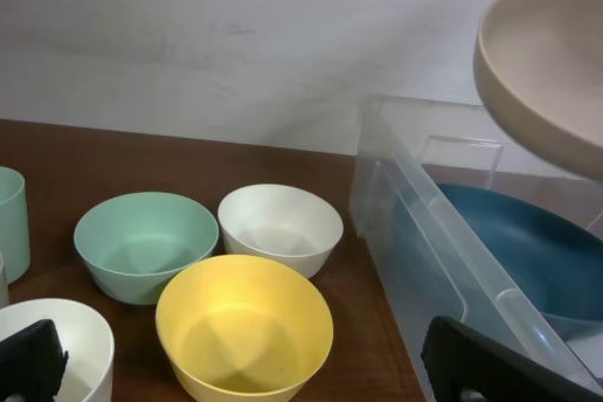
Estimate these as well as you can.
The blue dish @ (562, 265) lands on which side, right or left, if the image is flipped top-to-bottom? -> right
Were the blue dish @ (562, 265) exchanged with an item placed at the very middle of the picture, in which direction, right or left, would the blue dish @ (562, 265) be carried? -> left
